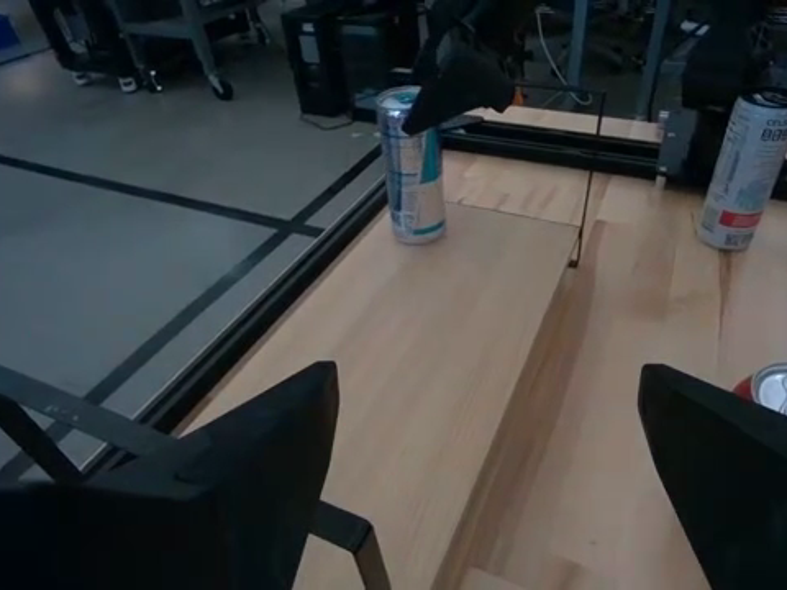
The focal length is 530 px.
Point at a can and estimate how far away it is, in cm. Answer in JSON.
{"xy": [769, 107], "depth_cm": 46.9}
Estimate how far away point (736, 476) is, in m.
0.079
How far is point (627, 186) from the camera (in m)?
0.681
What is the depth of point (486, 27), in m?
0.375
